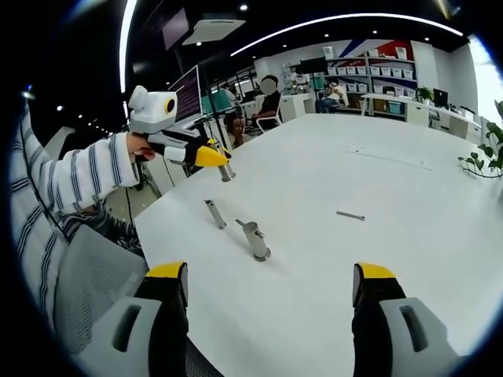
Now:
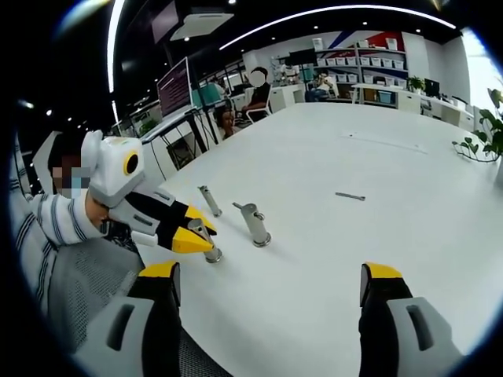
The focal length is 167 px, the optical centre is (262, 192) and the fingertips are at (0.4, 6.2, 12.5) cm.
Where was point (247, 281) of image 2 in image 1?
[246, 293]
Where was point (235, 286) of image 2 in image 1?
[234, 296]
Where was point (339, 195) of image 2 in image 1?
[340, 214]
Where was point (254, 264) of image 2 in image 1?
[253, 277]
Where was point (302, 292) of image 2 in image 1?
[296, 305]
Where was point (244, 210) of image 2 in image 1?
[245, 227]
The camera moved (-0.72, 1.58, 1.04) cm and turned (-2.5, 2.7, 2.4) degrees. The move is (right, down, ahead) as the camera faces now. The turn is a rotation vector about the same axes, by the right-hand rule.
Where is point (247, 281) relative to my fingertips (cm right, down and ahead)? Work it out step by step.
Match in image 1: (246, 293)
Lens distortion: too large to triangulate
Depth by eye ≈ 18.5 cm
Right of the camera ≈ -1.8 cm
Down from the camera ≈ 11.1 cm
From the fingertips = (right, down, depth) − fingertips = (-1.8, 11.1, 18.5) − (0.4, 6.2, 12.5) = (-2.2, 4.9, 6.0) cm
Between the fingers? no
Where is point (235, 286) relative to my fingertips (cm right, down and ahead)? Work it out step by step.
Match in image 1: (234, 296)
Lens distortion: too large to triangulate
Depth by eye ≈ 18.2 cm
Right of the camera ≈ -3.3 cm
Down from the camera ≈ 11.7 cm
From the fingertips = (right, down, depth) − fingertips = (-3.3, 11.7, 18.2) − (0.4, 6.2, 12.5) = (-3.7, 5.5, 5.7) cm
Between the fingers? no
